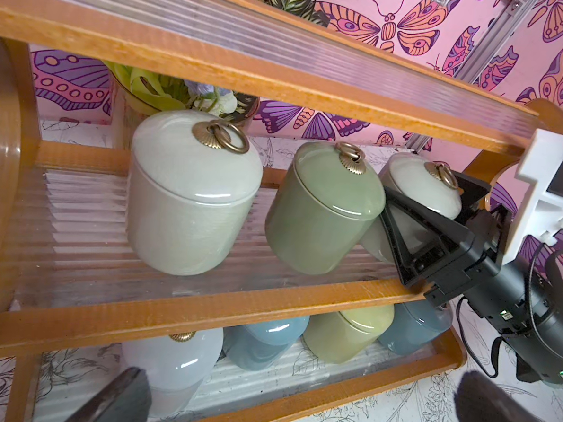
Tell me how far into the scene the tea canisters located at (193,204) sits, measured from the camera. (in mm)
Approx. 163 mm
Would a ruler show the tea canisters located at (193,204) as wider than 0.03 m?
Yes
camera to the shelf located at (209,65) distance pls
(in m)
Approx. 0.125 m
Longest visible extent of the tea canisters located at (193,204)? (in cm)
Approx. 9.6 cm
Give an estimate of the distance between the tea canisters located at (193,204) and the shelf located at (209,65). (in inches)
Approx. 2.6 in
